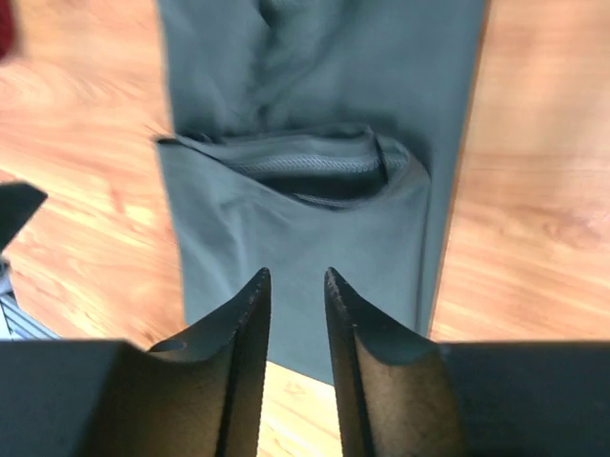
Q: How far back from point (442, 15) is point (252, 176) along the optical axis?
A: 6.3 cm
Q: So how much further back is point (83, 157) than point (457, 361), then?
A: 34.4 cm
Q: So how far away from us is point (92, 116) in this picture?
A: 34.5 cm
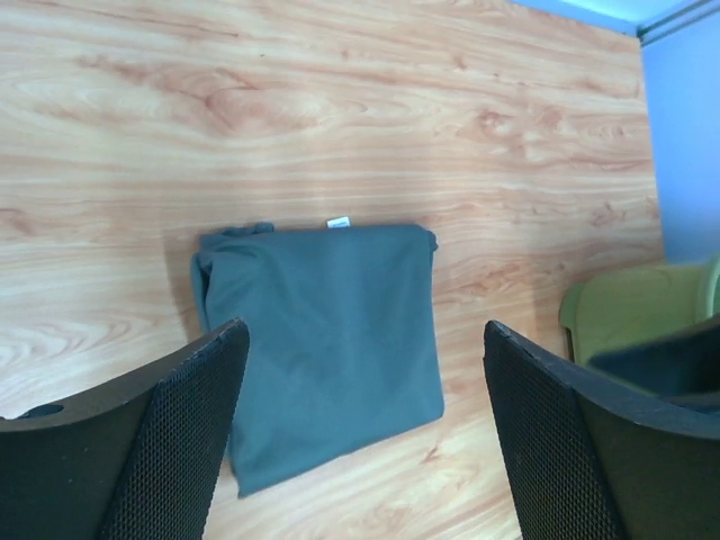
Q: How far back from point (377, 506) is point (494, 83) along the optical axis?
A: 10.6 cm
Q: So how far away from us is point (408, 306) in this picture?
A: 40.4 cm
